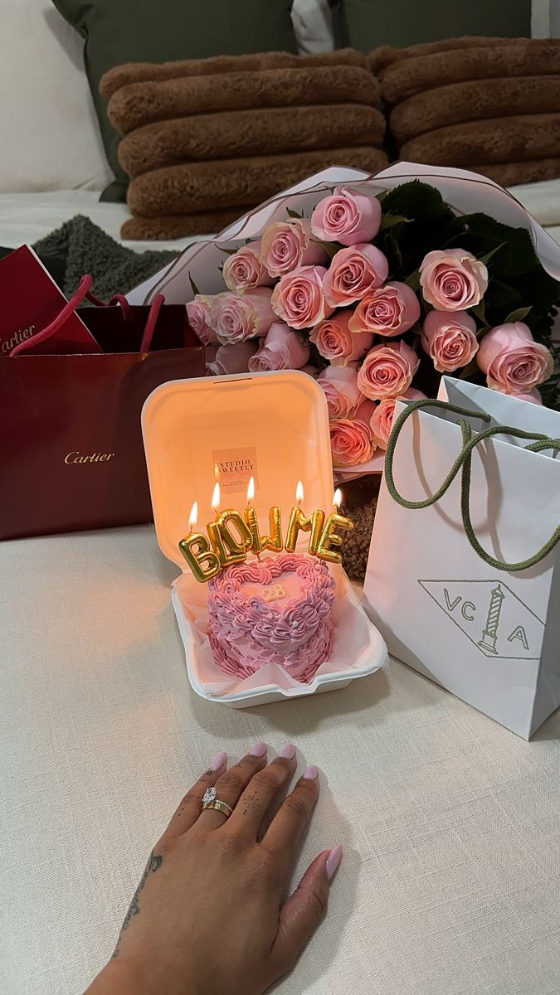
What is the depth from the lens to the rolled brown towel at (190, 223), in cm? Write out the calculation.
Opposite edges: (121, 226), (238, 219)
Real size parallel to the image plane ≈ 27.5 cm
Size in pixels = √((238 - 121)² + (226 - 219)²) = 117 px
Focal length ≈ 770 px
Depth = focal length · real size / size in pixels = 770 · 27.5 / 117 = 181.0 cm
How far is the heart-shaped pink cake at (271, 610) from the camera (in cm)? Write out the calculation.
Opposite edges: (295, 553), (295, 680)
Real size parallel to the image plane ≈ 13.2 cm
Size in pixels = 680 - 553 = 127 px
Depth = focal length · real size / size in pixels = 770 · 13.2 / 127 = 80.0 cm
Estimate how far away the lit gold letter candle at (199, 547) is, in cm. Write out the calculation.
Opposite edges: (191, 510), (217, 575)
Real size parallel to the image plane ≈ 7.6 cm
Size in pixels = √((217 - 191)² + (575 - 510)²) = 70 px
Depth = focal length · real size / size in pixels = 770 · 7.6 / 70 = 83.6 cm
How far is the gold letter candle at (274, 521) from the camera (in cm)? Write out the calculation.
Opposite edges: (252, 477), (263, 552)
Real size parallel to the image plane ≈ 8.6 cm
Size in pixels = √((263 - 252)² + (552 - 477)²) = 76 px
Depth = focal length · real size / size in pixels = 770 · 8.6 / 76 = 87.1 cm
